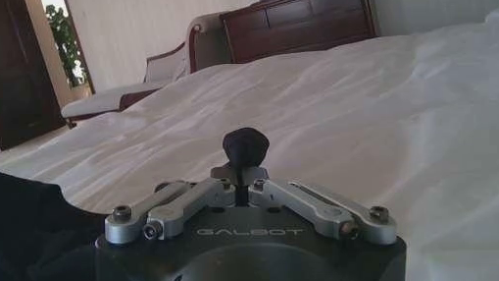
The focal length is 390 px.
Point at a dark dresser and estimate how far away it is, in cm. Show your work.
Location: (327, 16)
Endpoints: (228, 40), (371, 5)
Apparent size = √((371 − 228)² + (40 − 5)²) = 147 px
Physical size ≈ 112.4 cm
Distance = focal length × physical size / apparent size = 390 × 112.4 / 147 = 298.2 cm
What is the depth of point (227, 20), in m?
3.16
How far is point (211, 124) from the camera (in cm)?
74.5
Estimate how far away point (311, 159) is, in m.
0.47
